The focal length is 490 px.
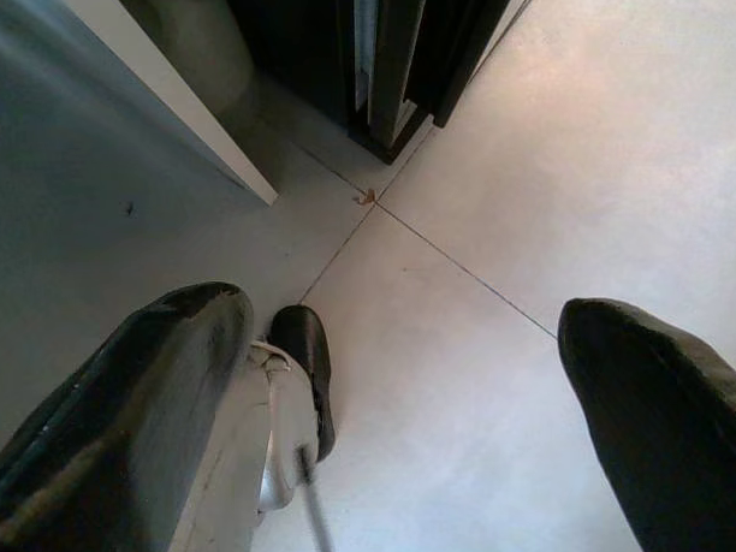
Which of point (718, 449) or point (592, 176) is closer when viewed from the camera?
point (718, 449)

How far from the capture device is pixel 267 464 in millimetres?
297

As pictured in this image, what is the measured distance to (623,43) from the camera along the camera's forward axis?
0.655 m

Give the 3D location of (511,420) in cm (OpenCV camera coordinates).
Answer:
(17.9, 18.0, 60.9)

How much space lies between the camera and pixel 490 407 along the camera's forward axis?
609 mm

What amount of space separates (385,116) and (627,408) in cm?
48.9

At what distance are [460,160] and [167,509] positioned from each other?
62.0cm

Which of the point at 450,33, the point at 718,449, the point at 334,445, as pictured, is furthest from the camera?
the point at 334,445

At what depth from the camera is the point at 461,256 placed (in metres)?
0.639

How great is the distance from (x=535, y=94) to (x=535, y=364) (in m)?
0.356

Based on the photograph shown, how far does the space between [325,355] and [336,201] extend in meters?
0.200

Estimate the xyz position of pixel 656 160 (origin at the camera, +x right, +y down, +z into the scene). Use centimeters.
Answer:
(38.4, -15.4, 64.4)

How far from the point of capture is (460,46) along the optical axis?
43.7 cm

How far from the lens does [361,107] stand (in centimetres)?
56.8

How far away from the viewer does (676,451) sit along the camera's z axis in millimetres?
68

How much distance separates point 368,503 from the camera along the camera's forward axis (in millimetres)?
604

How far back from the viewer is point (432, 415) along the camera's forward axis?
1.995 ft

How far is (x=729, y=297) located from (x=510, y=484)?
370 mm

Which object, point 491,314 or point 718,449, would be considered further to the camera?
point 491,314

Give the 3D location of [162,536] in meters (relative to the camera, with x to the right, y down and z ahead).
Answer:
(-0.030, 0.038, 0.072)

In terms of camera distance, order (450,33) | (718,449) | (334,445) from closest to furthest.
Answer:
(718,449) < (450,33) < (334,445)

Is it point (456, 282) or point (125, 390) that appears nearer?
point (125, 390)

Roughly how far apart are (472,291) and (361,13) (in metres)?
0.352
